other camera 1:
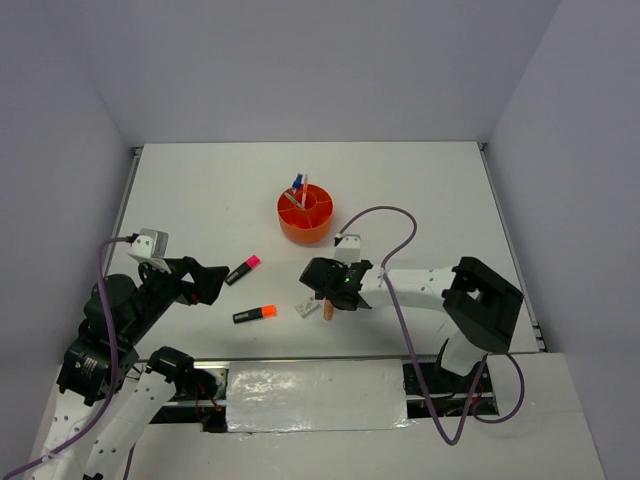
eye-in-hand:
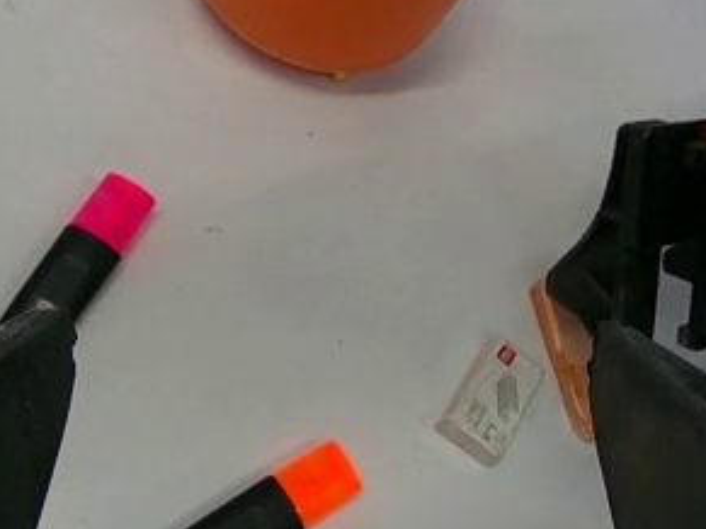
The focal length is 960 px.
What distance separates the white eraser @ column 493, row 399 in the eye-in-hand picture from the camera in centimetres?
44.5 centimeters
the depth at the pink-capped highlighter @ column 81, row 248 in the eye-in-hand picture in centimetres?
40.4 centimeters
